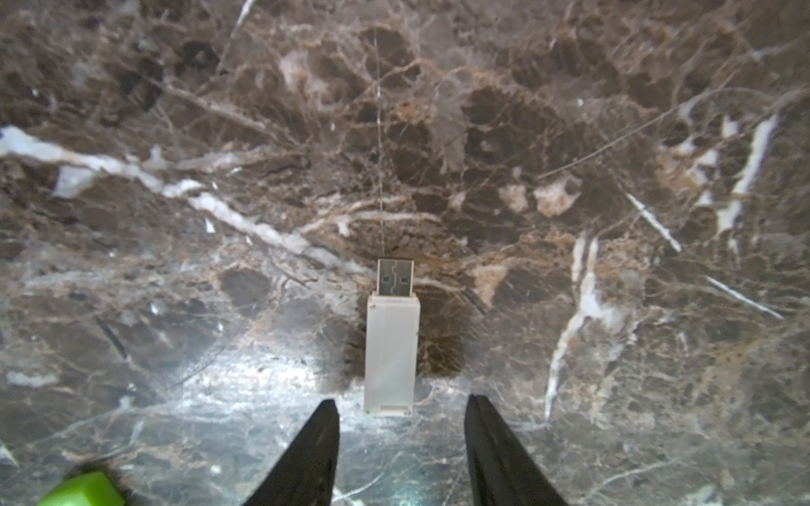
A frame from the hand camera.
Query: Is the green usb stick positioned to the left or right of the gripper in this frame?
Result: left
Query: Work out how far left or right the white usb drive is from the claw.
Result: left by 0.5 centimetres
Query: In the direction the gripper is pointing, how far off is the white usb drive?
Result: 1.0 centimetres
